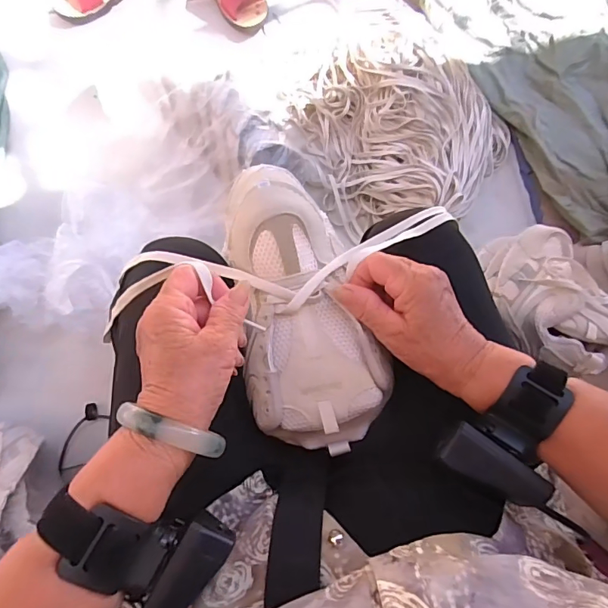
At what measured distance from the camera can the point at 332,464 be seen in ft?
1.193

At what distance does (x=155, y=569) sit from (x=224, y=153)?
60.8cm

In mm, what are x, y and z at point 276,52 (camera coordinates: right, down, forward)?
(-54, -492, 896)

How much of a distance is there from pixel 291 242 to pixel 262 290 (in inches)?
1.73

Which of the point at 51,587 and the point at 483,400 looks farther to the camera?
the point at 483,400

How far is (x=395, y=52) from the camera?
817mm

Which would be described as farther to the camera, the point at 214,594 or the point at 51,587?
the point at 214,594

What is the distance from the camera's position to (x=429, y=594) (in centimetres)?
19.0

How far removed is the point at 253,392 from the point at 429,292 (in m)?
0.157

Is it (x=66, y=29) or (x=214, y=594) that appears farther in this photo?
(x=66, y=29)

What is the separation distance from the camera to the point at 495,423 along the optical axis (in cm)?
30.9

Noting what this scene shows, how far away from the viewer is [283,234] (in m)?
0.349

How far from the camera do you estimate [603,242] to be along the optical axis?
0.843 metres

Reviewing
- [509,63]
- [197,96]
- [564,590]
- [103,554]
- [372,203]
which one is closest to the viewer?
[564,590]

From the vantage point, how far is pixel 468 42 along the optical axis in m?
0.925

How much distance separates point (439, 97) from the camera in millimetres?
822

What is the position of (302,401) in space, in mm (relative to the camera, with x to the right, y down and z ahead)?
(-1, 74, 345)

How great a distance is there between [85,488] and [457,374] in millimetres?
235

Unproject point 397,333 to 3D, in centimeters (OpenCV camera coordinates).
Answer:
(6.6, 2.0, 32.1)

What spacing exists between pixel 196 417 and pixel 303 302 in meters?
0.125

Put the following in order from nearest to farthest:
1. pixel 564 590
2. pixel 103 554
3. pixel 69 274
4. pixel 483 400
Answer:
pixel 564 590 → pixel 103 554 → pixel 483 400 → pixel 69 274

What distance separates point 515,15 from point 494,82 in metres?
0.222

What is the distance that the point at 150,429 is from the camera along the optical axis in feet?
0.825
